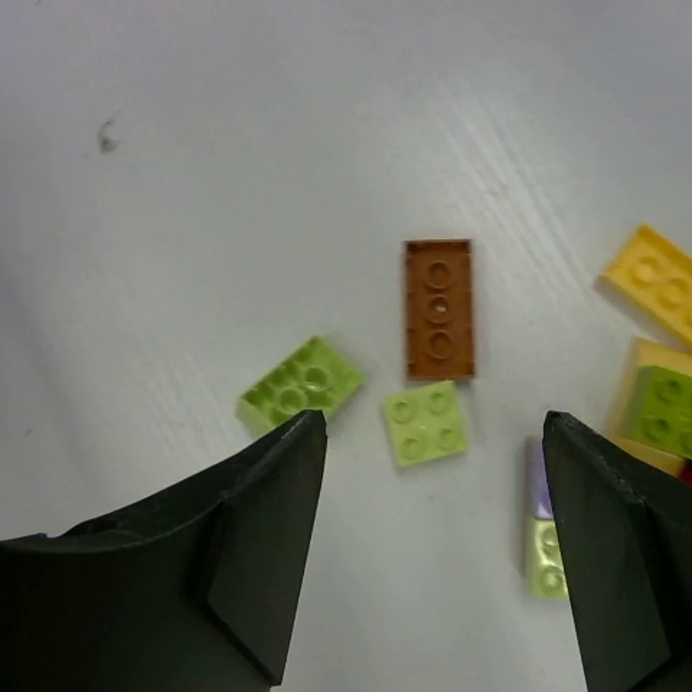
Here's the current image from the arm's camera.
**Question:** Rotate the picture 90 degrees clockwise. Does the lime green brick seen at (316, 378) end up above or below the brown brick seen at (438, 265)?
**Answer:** above

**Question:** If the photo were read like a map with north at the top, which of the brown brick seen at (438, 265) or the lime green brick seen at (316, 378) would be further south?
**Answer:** the lime green brick

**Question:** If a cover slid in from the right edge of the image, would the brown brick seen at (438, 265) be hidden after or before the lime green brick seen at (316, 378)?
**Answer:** before

